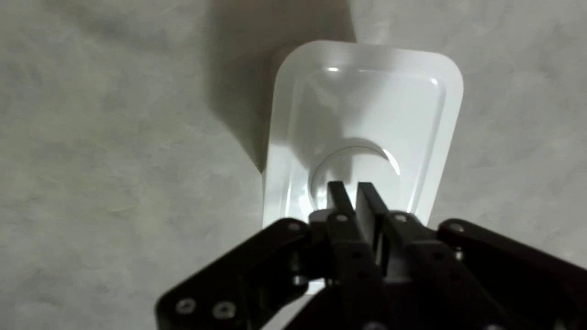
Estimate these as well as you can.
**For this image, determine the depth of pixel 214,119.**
about 0.339m

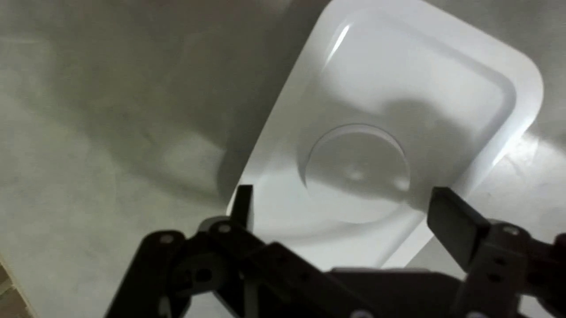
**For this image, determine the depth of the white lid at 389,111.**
about 0.185m

